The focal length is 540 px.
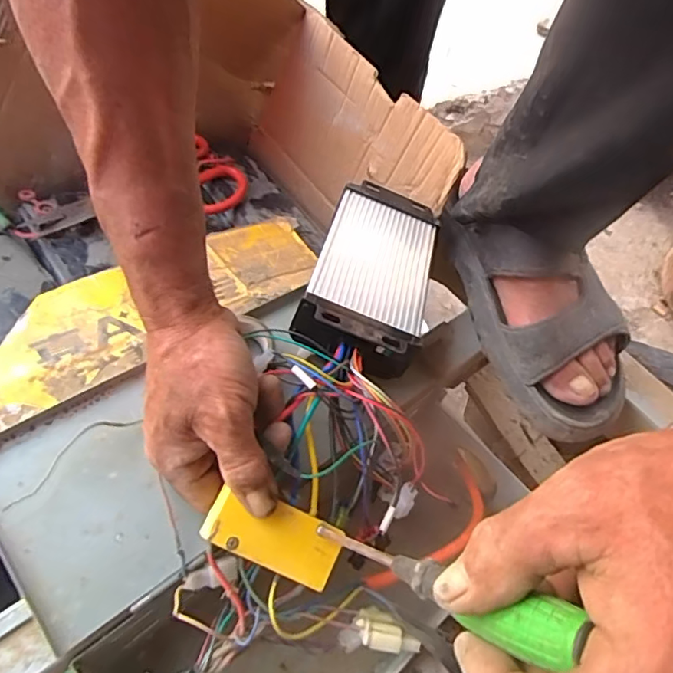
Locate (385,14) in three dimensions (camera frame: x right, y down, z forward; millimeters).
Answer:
(53, -352, 592)

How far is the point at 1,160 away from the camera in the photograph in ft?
1.551

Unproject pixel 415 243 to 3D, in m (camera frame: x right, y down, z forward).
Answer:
(0.067, -0.078, 0.456)

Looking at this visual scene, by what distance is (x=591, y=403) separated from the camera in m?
0.436

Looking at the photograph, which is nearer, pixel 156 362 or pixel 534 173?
pixel 156 362

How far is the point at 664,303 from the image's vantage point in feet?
3.388

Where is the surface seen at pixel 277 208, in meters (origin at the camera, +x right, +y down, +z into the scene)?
(-0.060, -0.129, 0.548)

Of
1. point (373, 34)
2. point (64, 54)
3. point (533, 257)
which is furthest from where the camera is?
point (373, 34)

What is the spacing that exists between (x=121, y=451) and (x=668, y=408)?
0.441 metres

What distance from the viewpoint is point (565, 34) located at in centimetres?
30.4

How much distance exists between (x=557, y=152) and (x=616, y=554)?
0.249 m

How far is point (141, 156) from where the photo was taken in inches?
11.21

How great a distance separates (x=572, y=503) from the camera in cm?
17.5

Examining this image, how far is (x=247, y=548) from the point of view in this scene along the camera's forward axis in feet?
1.010

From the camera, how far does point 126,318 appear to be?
1.330 feet

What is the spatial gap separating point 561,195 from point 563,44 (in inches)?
3.31

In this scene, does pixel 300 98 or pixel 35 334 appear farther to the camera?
pixel 300 98

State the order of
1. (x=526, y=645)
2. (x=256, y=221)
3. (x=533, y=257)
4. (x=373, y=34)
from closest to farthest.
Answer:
(x=526, y=645) < (x=533, y=257) < (x=256, y=221) < (x=373, y=34)

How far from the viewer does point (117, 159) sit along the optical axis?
11.03 inches

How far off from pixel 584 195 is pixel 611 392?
0.193m

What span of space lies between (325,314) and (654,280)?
3.085 ft

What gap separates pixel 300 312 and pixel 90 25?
0.656 ft

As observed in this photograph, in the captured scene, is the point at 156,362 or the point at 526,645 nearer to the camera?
the point at 526,645
